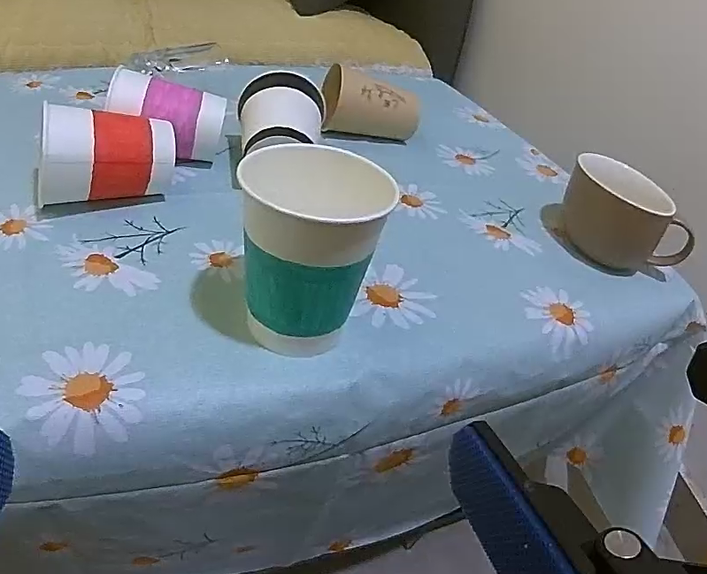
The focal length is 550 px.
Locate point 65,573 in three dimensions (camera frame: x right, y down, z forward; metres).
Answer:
(-0.196, 0.212, 0.315)

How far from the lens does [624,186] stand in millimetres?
442

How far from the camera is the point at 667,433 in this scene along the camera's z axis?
0.472 m

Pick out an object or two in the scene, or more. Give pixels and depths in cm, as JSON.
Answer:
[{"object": "pink-banded cup", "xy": [169, 105], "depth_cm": 37.6}, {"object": "red-banded cup", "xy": [105, 152], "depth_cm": 31.3}, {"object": "beige mug", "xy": [618, 213], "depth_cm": 39.9}, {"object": "green-banded cup", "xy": [311, 250], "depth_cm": 23.3}, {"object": "black-banded cup", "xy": [277, 109], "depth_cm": 39.0}, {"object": "plain brown cup", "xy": [374, 102], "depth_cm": 49.0}]

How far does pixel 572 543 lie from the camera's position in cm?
7.7

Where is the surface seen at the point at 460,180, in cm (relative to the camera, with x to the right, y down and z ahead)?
(10.2, -9.7, 49.8)

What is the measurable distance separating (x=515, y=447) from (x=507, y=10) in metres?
0.896

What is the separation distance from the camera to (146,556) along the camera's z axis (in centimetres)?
32.3

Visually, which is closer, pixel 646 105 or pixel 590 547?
pixel 590 547

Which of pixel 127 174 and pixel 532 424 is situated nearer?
pixel 127 174

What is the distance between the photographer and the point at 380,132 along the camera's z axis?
51.4cm

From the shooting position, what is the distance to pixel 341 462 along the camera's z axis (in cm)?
30.3

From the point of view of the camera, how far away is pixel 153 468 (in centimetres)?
24.3

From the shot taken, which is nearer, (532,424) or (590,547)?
(590,547)

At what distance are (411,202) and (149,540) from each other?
31.9 cm

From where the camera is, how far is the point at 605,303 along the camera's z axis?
1.294 feet

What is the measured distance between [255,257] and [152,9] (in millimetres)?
924

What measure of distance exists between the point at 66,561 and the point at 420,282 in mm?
303
